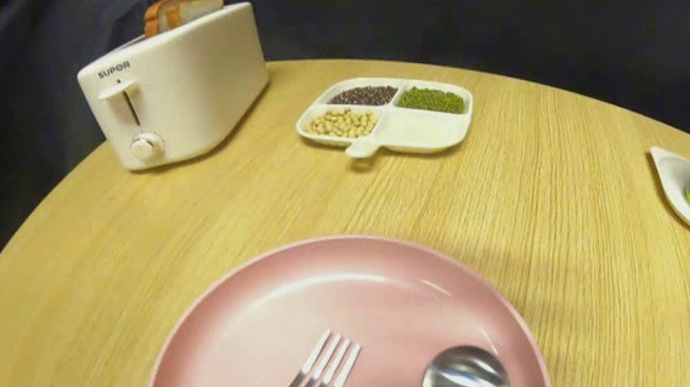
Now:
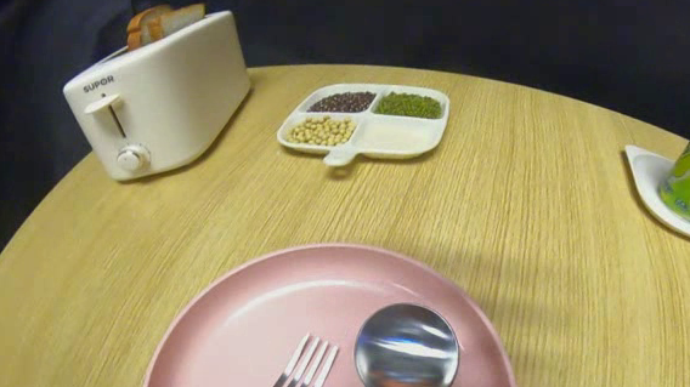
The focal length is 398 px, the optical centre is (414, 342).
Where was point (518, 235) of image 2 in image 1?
[546, 234]
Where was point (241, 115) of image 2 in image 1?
[259, 106]
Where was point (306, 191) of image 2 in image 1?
[326, 183]
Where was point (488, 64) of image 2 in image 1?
[510, 64]
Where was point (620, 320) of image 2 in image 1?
[650, 323]
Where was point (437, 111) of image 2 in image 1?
[461, 106]
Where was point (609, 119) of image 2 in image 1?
[632, 120]
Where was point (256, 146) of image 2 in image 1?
[275, 137]
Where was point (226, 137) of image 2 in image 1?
[244, 128]
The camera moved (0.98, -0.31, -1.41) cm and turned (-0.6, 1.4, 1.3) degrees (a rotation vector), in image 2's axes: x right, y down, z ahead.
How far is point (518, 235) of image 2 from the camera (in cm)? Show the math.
In image 1: (546, 234)
Lens distortion: too large to triangulate
Estimated depth: about 29.2 cm
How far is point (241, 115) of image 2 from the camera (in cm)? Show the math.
In image 1: (259, 106)
Lens distortion: too large to triangulate
Estimated depth: about 36.7 cm
